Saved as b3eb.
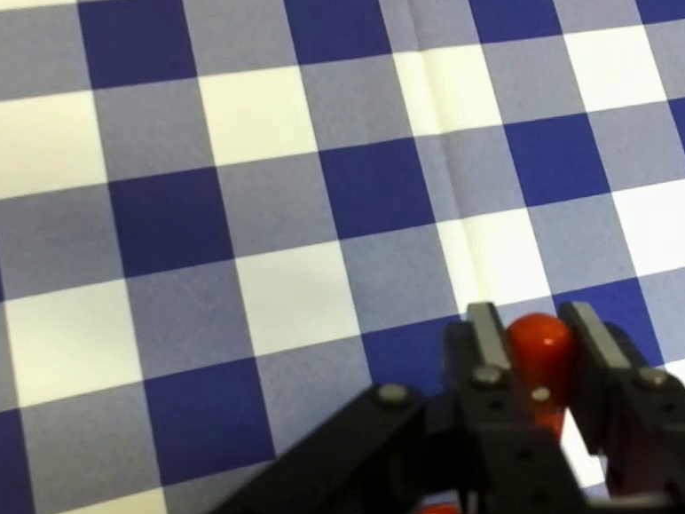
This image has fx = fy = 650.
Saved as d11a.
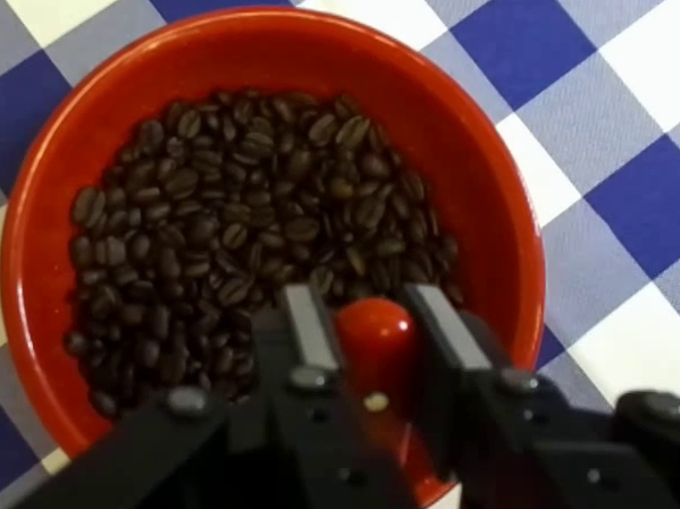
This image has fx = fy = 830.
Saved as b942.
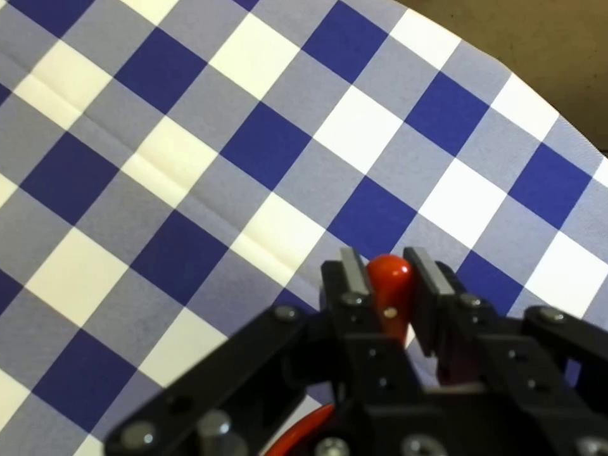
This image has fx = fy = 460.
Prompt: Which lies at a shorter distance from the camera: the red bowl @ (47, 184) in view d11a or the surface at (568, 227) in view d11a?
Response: The red bowl @ (47, 184) in view d11a, by the look of it.

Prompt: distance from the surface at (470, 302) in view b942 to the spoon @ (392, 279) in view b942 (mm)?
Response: Around 29 mm.

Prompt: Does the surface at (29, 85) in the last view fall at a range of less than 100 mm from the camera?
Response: no

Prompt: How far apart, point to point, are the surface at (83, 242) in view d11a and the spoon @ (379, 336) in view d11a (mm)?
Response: They're about 149 mm apart.

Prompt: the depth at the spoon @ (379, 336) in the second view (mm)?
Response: Roughly 157 mm.

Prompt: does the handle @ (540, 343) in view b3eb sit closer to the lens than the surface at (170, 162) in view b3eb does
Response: yes

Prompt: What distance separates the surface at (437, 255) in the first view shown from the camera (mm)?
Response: Estimated at 287 mm.

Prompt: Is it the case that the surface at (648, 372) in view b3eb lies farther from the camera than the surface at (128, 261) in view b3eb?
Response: no

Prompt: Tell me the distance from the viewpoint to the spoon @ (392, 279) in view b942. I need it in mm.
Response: Looks like 153 mm.

